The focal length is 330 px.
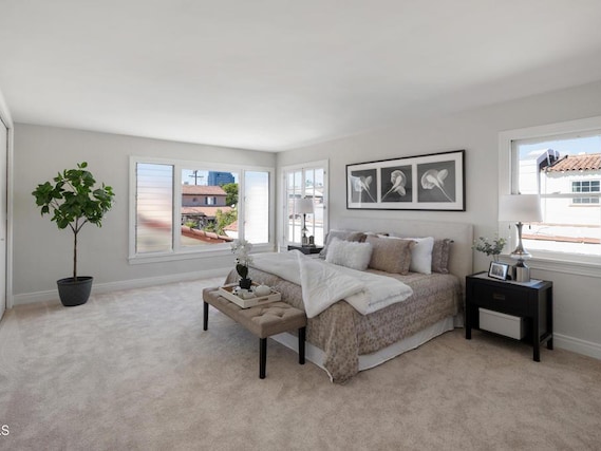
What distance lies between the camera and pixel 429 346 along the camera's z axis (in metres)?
3.17

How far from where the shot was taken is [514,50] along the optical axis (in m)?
2.39

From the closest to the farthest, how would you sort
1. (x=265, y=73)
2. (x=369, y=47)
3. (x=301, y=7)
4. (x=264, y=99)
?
1. (x=301, y=7)
2. (x=369, y=47)
3. (x=265, y=73)
4. (x=264, y=99)

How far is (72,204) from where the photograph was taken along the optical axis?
4229 millimetres

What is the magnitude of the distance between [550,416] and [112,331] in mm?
3849

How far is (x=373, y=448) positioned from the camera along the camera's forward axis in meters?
1.85

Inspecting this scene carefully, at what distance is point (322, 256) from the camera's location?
4.73m

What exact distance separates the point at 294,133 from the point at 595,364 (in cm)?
430

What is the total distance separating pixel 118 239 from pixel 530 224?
5.47 meters

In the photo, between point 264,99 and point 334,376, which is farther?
point 264,99

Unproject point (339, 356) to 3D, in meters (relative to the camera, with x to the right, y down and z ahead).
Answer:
(0.29, 0.99, 2.52)

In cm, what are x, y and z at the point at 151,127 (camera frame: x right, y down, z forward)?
(-208, -137, 469)

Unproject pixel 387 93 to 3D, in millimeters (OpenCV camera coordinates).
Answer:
(861, -1310, 3320)

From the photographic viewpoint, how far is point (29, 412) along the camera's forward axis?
7.05 feet

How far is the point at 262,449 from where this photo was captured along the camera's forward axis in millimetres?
1839

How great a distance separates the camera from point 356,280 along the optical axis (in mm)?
2773

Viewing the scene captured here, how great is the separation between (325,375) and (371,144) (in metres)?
3.40

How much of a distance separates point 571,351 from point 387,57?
312cm

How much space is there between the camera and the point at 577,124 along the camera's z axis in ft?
9.93

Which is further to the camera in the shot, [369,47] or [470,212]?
[470,212]

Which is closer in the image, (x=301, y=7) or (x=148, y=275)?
(x=301, y=7)

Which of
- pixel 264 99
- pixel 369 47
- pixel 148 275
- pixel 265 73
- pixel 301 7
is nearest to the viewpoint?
pixel 301 7

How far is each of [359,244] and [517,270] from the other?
159 cm
